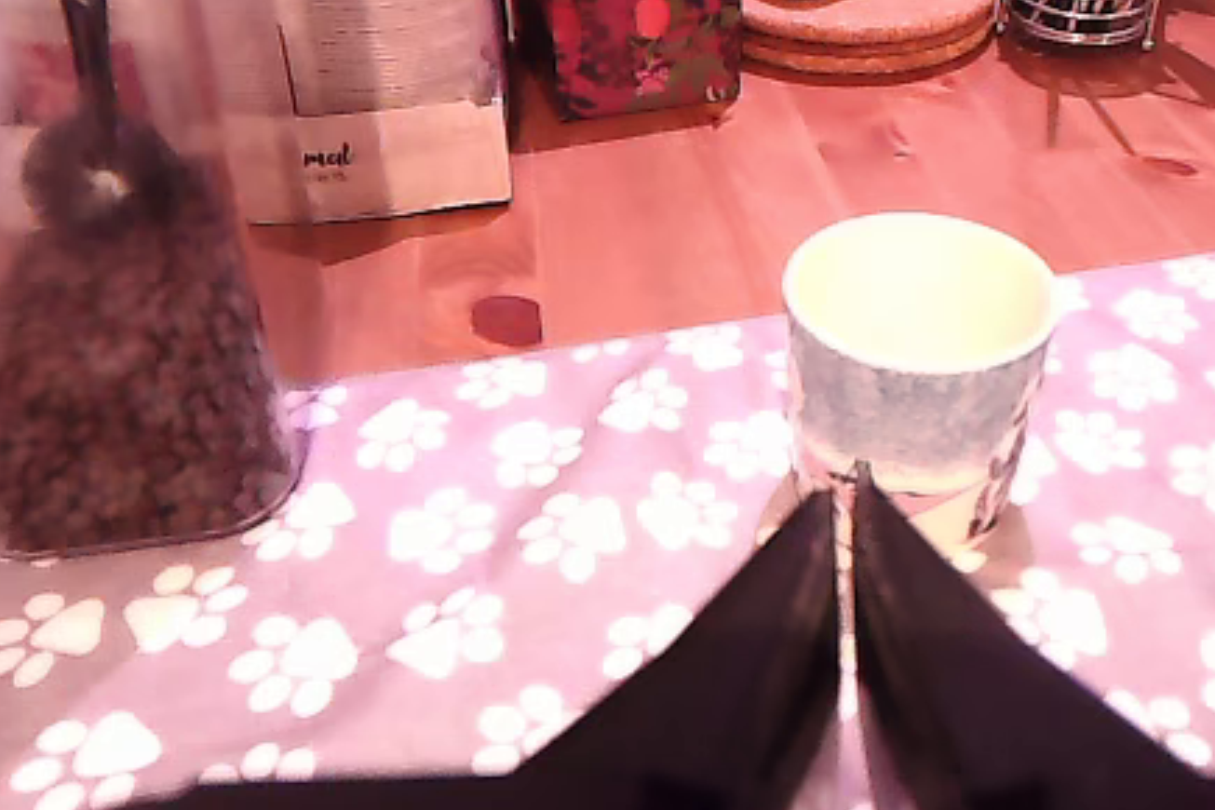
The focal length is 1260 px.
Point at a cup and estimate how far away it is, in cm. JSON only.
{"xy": [923, 314], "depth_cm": 42.0}
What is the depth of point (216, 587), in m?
0.370
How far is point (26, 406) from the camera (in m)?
0.350
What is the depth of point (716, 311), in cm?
49.8
